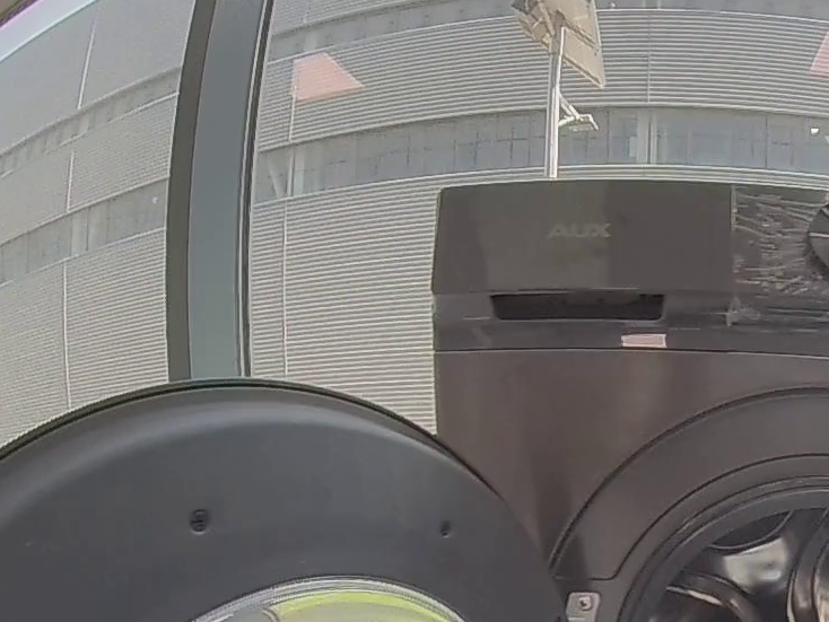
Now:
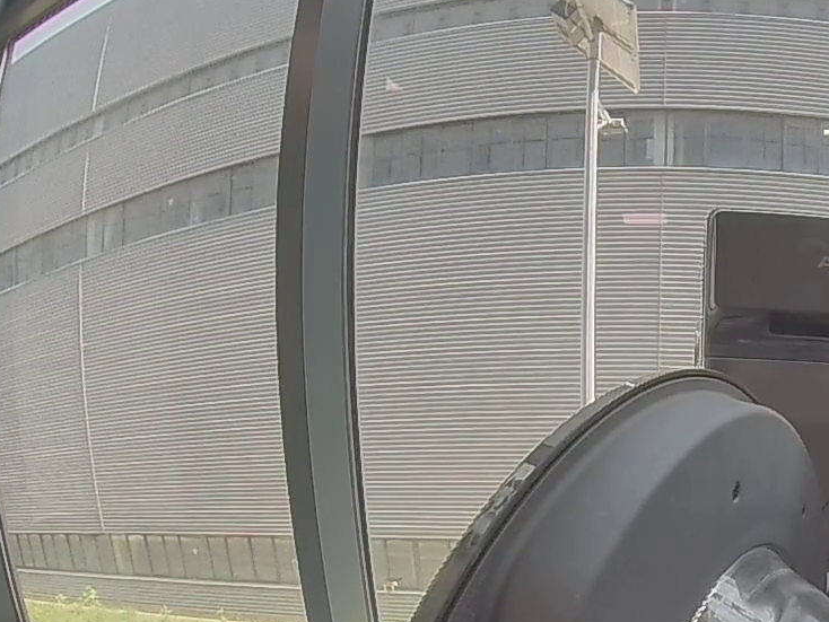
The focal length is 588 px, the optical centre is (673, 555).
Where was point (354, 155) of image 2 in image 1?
[249, 159]
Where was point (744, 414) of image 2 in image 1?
[224, 428]
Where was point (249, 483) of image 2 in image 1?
hidden
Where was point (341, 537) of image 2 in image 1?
hidden
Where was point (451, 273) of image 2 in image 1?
[336, 274]
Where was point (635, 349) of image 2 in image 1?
hidden
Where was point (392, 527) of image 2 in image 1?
hidden
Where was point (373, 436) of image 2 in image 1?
hidden
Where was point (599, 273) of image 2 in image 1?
hidden
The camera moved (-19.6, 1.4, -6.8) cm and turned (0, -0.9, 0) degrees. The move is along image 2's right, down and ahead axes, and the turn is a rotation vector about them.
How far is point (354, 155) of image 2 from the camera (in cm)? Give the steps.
Same point in image 1: (249, 159)
Lens distortion: too large to triangulate
Depth ≈ 97.3 cm
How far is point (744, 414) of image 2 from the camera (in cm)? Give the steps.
Same point in image 1: (224, 428)
Lens distortion: too large to triangulate
Depth ≈ 25.0 cm
